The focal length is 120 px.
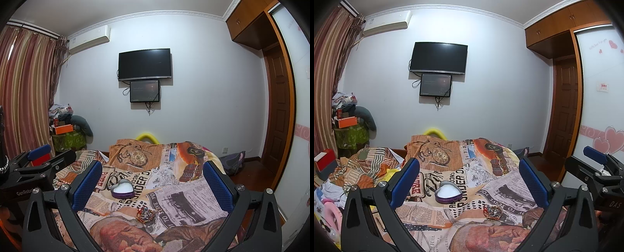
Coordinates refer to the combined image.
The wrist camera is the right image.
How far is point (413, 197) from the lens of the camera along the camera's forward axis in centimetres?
33.9

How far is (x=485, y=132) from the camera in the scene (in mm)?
1774

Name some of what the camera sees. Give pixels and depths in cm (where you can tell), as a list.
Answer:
- printed quilt (469, 174): 55.0 cm
- heart-decorated wardrobe door (600, 96)

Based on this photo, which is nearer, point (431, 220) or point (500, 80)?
point (431, 220)

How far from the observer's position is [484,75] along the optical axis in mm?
1593

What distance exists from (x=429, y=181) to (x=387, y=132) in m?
1.417

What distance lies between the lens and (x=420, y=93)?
1383 millimetres

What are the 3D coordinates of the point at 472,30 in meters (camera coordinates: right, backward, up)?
(0.045, -1.398, 1.435)

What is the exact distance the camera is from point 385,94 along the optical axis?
1.318 m

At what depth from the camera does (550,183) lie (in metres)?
0.064

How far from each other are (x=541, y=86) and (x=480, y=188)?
85.80 inches

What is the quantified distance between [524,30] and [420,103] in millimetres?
2299

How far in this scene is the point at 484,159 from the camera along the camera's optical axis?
0.778 m

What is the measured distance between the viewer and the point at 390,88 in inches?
51.89

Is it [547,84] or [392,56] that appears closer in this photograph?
[392,56]

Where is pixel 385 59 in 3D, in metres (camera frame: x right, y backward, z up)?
(-1.207, -1.201, 0.939)

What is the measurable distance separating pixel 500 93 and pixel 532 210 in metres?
1.632

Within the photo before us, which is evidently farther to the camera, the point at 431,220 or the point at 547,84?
the point at 547,84
